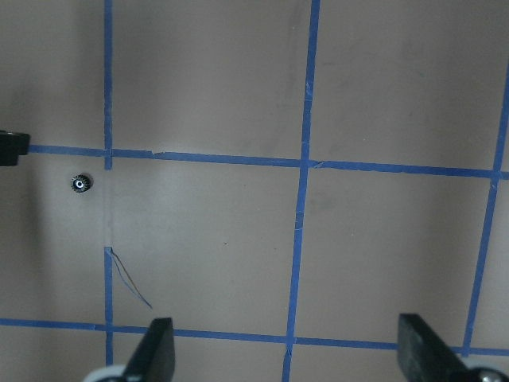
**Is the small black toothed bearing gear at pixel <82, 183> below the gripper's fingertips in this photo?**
no

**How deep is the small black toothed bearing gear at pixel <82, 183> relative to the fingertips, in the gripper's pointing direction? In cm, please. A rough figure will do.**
31 centimetres

